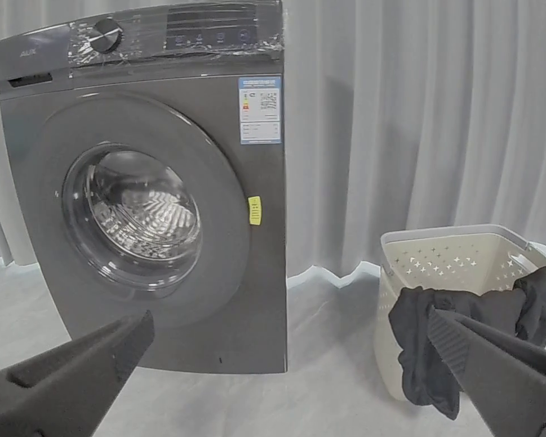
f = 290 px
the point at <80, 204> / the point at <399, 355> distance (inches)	27.8
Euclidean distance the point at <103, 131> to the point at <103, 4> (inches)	25.6
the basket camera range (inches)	28.8
